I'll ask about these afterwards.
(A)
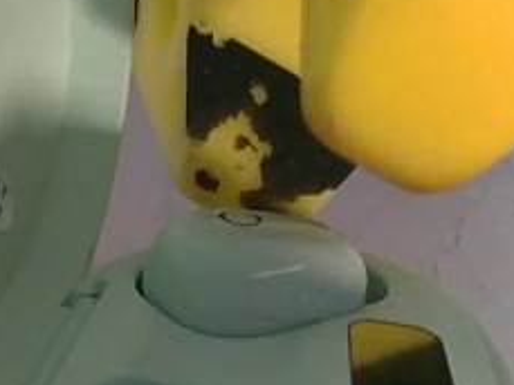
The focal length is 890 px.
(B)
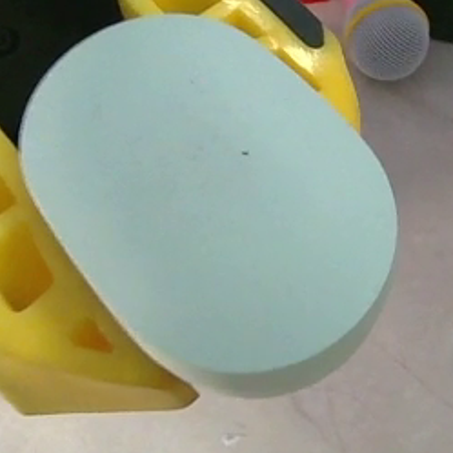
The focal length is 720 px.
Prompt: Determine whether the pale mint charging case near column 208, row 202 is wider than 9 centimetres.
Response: nope

